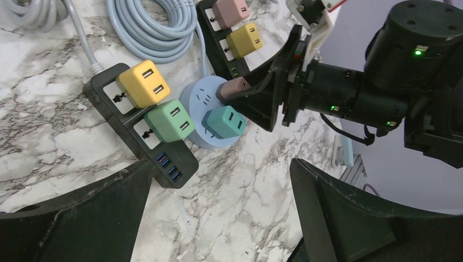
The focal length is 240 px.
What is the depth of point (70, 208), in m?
0.073
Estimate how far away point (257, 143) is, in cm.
45.1
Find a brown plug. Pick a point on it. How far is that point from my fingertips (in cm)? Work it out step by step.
Where the fingertips would meet: at (222, 163), depth ≈ 14.9 cm
Brown plug: at (235, 86), depth ≈ 32.5 cm
Forward = object depth - fingertip depth = 32.5 - 14.9 = 17.6 cm
Right of the fingertips ≈ 0.9 cm
Down from the fingertips ≈ -8.4 cm
Distance = √(forward² + right² + down²) = √(17.6² + 0.9² + (-8.4)²) = 19.5 cm
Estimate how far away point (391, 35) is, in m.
0.191
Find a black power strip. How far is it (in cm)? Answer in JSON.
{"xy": [136, 131], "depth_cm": 26.3}
